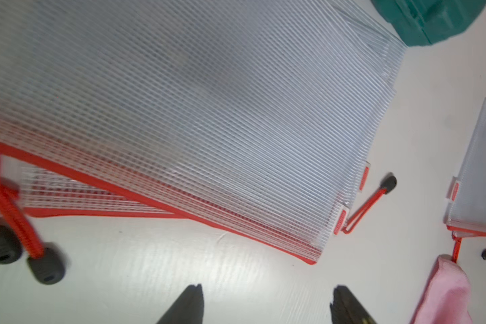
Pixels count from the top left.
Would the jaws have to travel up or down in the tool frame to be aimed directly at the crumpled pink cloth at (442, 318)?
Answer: down
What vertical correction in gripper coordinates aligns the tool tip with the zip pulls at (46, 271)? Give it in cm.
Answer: down 2.4
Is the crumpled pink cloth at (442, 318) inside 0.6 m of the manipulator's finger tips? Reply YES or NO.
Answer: YES
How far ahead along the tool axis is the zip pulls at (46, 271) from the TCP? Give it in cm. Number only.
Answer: 3.3
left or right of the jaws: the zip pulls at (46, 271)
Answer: left
